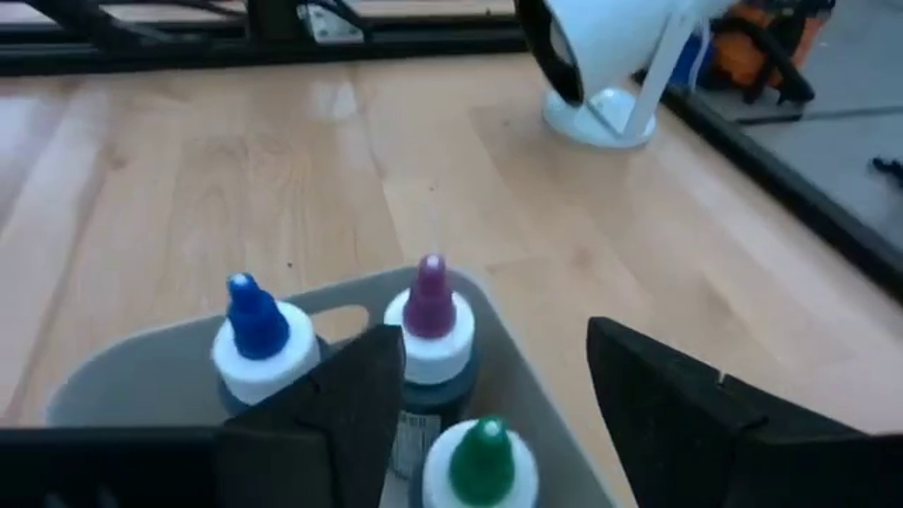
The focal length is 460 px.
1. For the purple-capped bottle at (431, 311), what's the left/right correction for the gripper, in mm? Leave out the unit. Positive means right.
-17
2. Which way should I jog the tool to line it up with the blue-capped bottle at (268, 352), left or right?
left
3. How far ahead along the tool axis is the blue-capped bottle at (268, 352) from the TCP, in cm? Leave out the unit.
1.0
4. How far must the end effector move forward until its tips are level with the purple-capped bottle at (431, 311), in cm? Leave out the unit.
1.6
